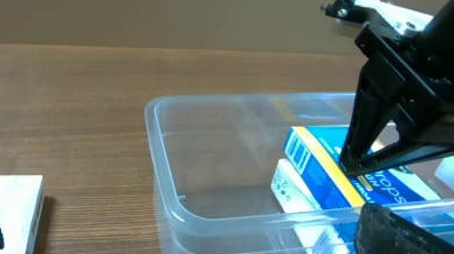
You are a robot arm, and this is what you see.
To bring the tool in line with the container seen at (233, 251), nudge it right.
In the gripper's forward direction, the gap from the tips to the container measures 7.8 centimeters.
